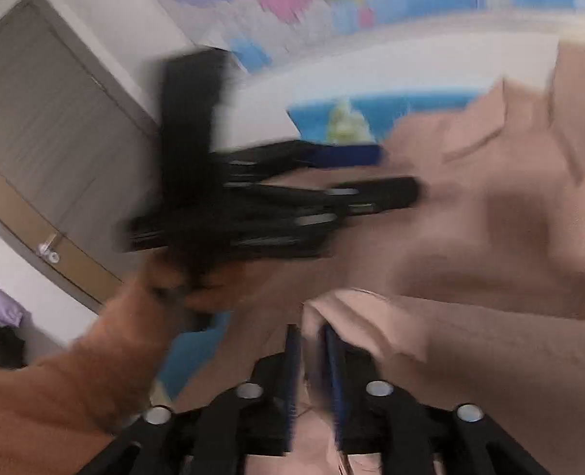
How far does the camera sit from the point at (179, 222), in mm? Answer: 147 mm
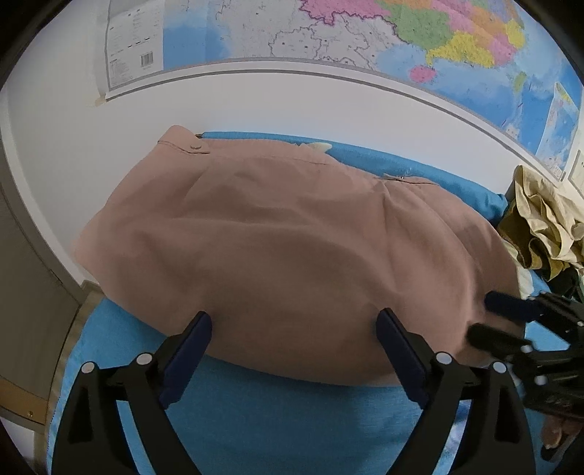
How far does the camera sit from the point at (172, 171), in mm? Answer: 186 mm
